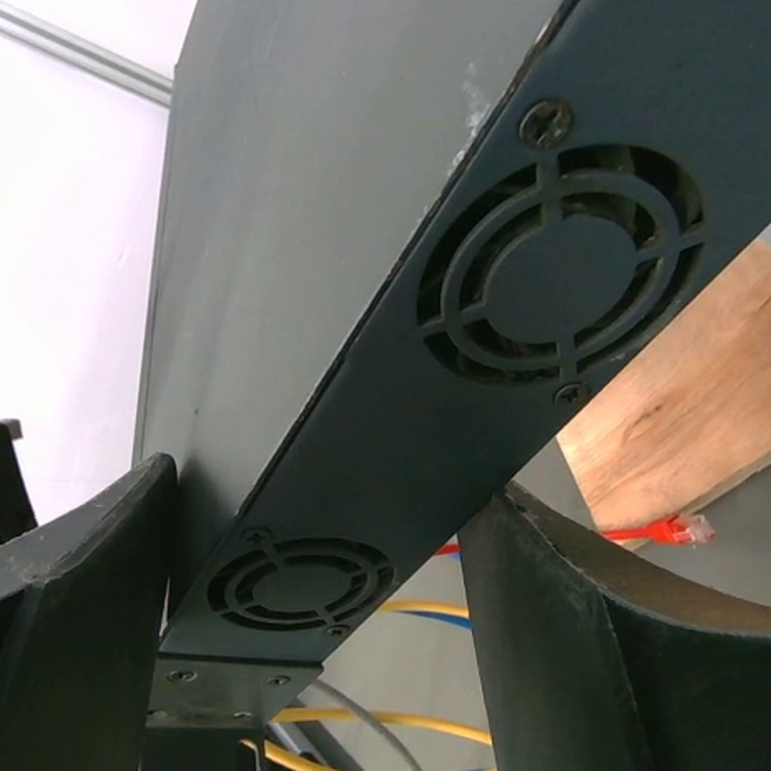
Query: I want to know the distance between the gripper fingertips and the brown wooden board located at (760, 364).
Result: 30 cm
